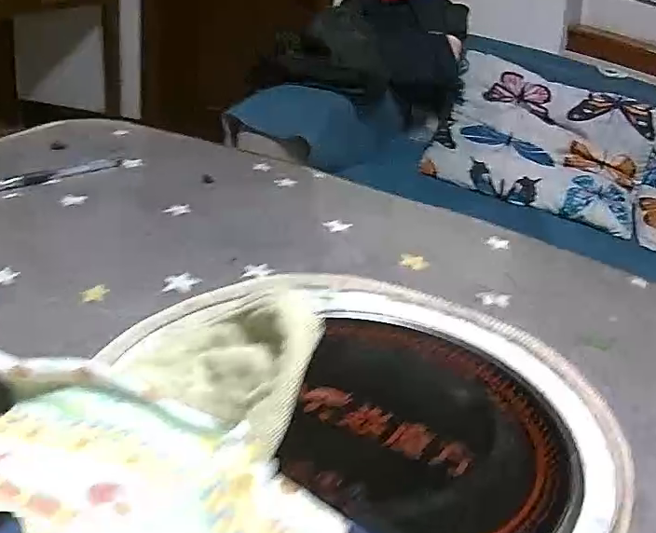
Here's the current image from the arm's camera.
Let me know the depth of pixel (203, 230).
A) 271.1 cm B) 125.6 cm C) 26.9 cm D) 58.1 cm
D) 58.1 cm
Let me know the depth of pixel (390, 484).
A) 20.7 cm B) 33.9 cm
B) 33.9 cm
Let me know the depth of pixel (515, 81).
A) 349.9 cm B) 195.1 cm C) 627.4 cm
B) 195.1 cm
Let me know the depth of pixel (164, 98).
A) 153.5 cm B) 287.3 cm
B) 287.3 cm
